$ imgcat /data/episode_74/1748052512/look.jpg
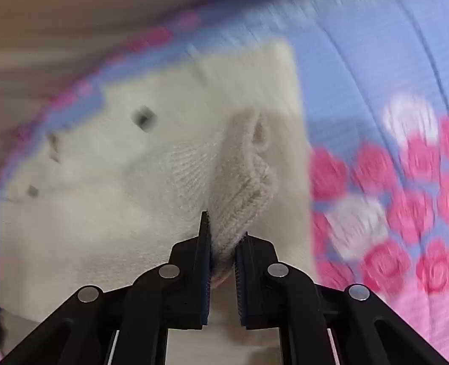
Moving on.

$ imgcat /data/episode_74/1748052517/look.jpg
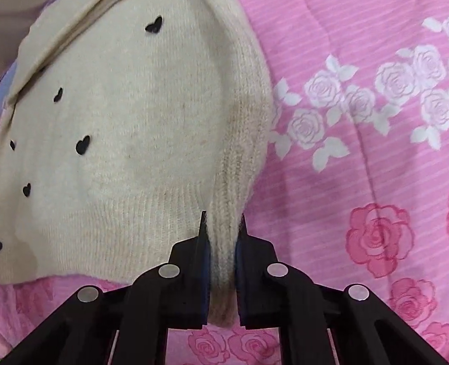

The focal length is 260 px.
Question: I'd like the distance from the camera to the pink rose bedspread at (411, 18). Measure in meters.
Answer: 0.112 m.

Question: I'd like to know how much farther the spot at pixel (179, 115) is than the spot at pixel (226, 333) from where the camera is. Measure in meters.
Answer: 0.034 m.

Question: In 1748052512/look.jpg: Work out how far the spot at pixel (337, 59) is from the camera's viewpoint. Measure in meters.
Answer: 0.174 m.

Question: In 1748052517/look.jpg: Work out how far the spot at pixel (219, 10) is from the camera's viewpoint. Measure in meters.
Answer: 0.151 m.

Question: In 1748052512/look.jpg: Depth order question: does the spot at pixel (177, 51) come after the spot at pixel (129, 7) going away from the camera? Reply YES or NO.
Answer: YES.

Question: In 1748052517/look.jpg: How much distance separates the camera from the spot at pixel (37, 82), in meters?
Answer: 0.317 m.

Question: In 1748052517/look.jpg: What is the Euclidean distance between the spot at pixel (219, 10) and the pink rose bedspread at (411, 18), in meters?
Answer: 0.135 m.

